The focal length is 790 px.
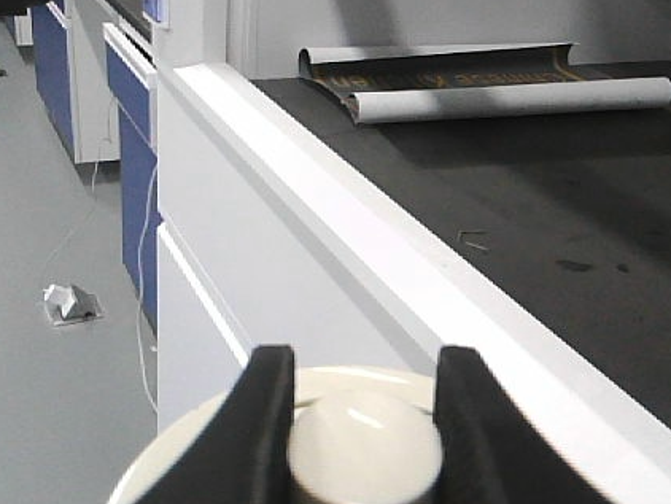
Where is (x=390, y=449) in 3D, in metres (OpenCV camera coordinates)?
(0.008, 0.027, 0.109)

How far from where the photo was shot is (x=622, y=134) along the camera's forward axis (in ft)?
2.843

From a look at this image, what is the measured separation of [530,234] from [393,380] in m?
0.512

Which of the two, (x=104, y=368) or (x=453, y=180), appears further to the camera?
(x=104, y=368)

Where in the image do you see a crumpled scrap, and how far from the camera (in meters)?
(65, 304), 1.952 meters

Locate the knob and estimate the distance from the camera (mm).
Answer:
(364, 484), 104 mm

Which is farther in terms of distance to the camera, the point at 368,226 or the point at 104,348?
the point at 104,348

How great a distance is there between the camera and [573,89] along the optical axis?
2.850 ft

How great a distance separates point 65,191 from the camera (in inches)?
101.24

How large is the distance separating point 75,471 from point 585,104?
3.802ft

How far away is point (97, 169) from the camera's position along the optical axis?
2.729m

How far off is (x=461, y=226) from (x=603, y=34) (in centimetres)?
64.4

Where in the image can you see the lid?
(155,468)

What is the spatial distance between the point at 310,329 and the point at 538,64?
0.563 metres

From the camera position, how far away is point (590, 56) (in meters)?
1.139

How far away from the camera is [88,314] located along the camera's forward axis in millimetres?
1973

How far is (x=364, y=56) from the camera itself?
3.104 ft

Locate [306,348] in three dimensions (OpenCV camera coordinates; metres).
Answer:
(-0.023, 0.076, 0.621)

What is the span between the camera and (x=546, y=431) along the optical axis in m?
0.367
